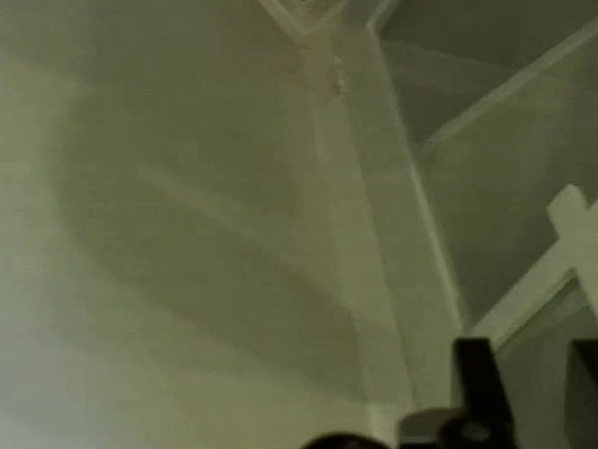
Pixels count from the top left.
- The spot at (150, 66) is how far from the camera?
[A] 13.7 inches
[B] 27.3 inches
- B
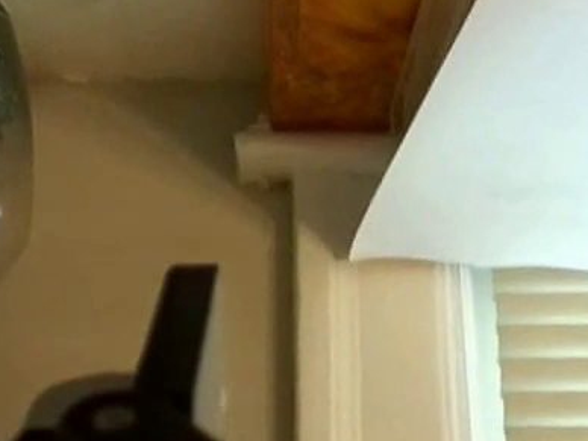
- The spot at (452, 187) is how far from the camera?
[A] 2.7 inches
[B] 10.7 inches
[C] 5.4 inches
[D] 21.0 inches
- D
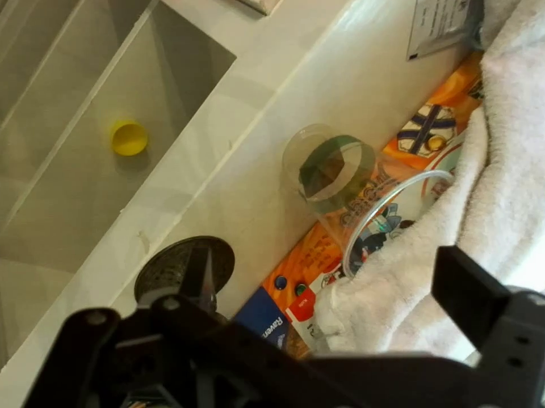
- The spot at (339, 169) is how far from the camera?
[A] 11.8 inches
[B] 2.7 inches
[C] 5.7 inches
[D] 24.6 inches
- A
